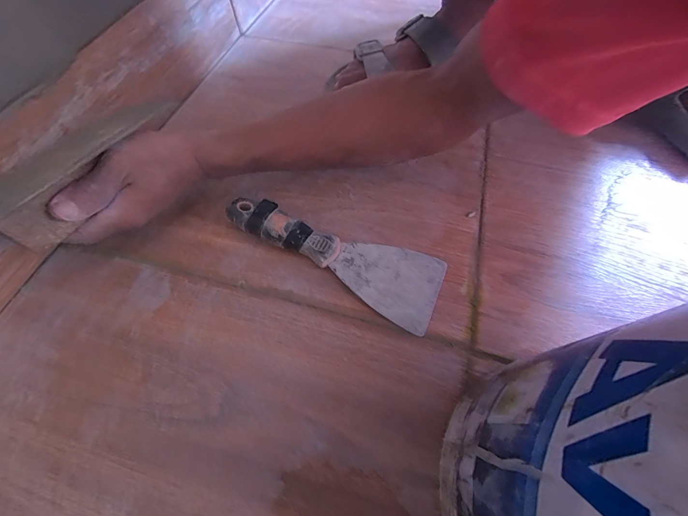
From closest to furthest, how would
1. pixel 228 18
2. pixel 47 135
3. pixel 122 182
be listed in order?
pixel 122 182, pixel 47 135, pixel 228 18

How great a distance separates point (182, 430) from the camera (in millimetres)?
208

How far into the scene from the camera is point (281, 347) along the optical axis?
0.787 ft

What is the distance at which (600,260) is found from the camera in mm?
271

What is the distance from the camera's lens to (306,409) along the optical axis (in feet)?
0.716

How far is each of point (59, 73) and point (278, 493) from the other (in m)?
0.373

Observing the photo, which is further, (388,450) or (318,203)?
(318,203)

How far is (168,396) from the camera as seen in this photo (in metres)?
0.218

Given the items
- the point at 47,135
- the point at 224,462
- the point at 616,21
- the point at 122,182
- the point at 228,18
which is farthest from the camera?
the point at 228,18

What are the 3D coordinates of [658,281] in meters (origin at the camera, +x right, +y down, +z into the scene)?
(0.273, 0.020, 0.257)

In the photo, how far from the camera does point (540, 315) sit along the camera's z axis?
24.8cm

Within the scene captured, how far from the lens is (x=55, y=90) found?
250 millimetres

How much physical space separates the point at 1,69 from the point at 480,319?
1.366 feet

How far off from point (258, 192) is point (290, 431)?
0.738ft

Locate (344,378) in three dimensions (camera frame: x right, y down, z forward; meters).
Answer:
(0.001, 0.093, 0.227)

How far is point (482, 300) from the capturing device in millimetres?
259

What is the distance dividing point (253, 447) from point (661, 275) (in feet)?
1.207

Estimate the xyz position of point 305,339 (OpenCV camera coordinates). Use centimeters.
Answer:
(-3.2, 6.7, 24.4)

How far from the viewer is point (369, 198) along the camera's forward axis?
31.2 centimetres

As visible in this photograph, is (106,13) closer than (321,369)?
No

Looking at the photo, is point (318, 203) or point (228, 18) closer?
point (318, 203)

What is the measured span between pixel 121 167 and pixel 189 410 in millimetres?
189

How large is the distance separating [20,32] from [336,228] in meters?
0.283
